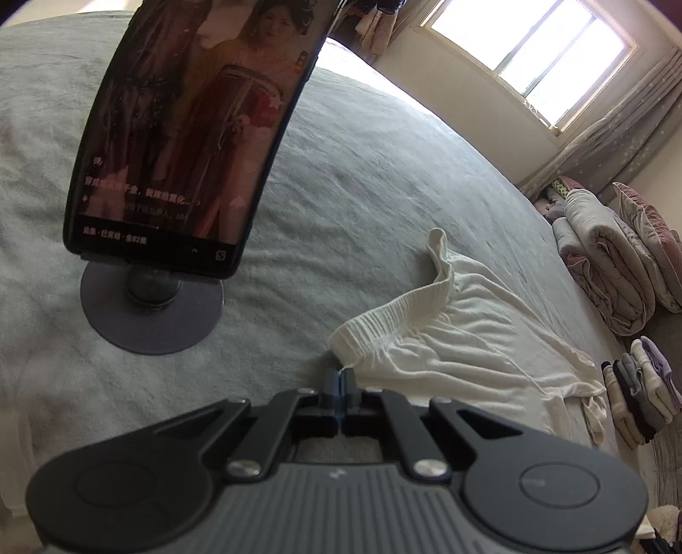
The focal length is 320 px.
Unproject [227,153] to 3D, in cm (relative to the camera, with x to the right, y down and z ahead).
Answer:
(-4.0, -5.4, 10.4)

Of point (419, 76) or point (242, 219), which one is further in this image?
point (419, 76)

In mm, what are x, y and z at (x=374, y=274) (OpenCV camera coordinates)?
(32, -22, 261)

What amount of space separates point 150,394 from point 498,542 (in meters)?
0.143

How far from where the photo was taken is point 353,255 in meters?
0.260

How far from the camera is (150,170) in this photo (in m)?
0.093

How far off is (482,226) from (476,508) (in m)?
0.584

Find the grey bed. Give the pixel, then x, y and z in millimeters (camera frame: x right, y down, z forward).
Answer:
(362,179), at (32, -145, 363)

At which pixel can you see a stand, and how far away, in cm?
[151, 307], 15.2 cm

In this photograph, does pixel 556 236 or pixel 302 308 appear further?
pixel 556 236

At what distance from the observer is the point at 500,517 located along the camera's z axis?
4.3cm

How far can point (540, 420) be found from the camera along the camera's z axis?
0.931ft

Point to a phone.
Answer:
(192, 128)

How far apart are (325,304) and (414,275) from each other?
0.118m

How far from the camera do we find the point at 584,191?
1117 mm

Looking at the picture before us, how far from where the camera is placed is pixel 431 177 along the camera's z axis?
0.535 metres

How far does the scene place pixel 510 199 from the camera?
3.124 ft

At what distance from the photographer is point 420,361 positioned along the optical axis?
207mm

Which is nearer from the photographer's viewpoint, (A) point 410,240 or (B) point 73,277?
(B) point 73,277

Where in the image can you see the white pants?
[460,341]

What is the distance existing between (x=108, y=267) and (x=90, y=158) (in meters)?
0.089
